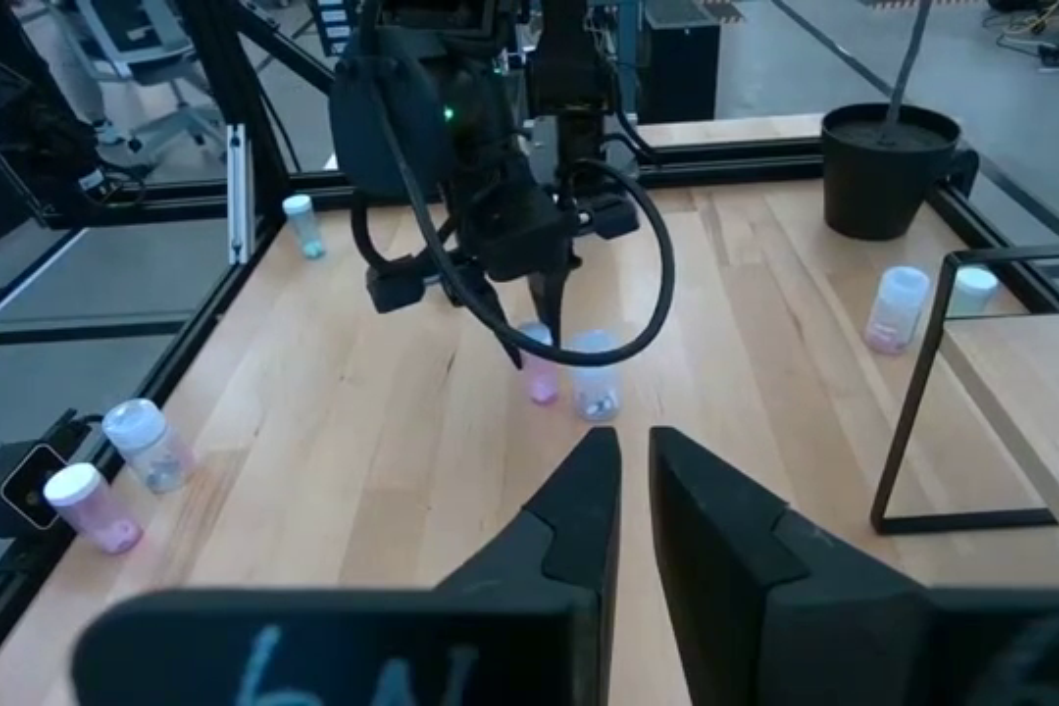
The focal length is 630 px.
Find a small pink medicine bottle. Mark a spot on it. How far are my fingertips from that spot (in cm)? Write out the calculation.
Where the fingertips would meet: at (634, 455), depth ≈ 10.9 cm
Small pink medicine bottle: at (83, 499), depth ≈ 36.9 cm
Forward = object depth − fingertip depth = 36.9 − 10.9 = 26.0 cm
Right of the fingertips ≈ -30.0 cm
Down from the fingertips ≈ 7.1 cm
Straight-line distance = √(forward² + right² + down²) = √(26.0² + (-30.0)² + 7.1²) = 40.3 cm
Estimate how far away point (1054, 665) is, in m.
0.034
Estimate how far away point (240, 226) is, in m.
0.674
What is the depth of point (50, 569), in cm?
39.6
